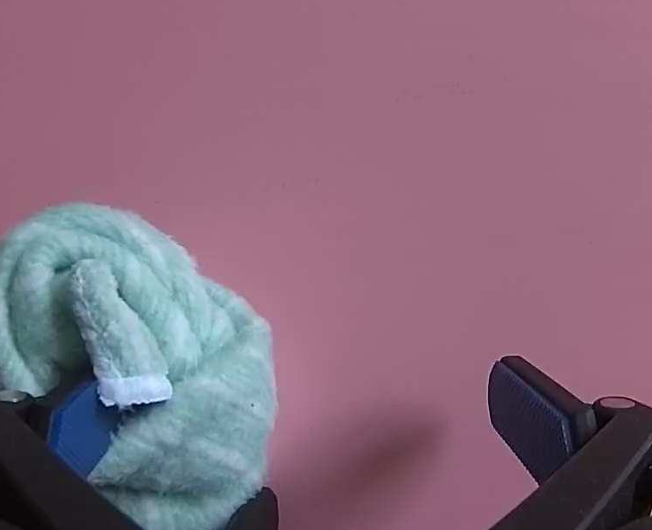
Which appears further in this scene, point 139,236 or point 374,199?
point 374,199

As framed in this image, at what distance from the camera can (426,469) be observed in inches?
6.61

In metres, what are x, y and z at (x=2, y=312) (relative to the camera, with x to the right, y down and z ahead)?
(-0.064, 0.010, 0.117)

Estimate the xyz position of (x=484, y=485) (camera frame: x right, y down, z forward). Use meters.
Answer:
(0.042, 0.059, 0.163)

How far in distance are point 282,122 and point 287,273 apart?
0.05 metres

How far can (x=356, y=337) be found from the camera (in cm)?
18.3

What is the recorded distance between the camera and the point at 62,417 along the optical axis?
0.327 ft

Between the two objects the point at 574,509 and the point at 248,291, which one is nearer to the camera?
the point at 574,509

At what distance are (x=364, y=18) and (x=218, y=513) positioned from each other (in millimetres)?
169

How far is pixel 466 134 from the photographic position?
0.646 ft

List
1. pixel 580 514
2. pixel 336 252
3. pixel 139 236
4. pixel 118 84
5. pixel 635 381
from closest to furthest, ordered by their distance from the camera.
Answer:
pixel 580 514 < pixel 139 236 < pixel 635 381 < pixel 336 252 < pixel 118 84

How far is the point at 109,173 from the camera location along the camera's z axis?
0.22 m

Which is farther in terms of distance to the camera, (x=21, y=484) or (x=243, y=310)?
(x=243, y=310)

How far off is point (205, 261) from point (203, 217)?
1.5 cm

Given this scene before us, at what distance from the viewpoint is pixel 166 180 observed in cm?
21.2

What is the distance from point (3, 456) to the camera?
0.247ft

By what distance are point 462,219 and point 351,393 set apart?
60 millimetres

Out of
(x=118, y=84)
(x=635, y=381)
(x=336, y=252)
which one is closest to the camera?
(x=635, y=381)

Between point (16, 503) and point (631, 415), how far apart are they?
87mm

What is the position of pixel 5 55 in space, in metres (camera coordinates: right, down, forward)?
(-0.140, -0.090, 0.248)

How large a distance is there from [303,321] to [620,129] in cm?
11.6

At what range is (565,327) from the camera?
173 millimetres

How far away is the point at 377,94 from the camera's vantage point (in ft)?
0.68
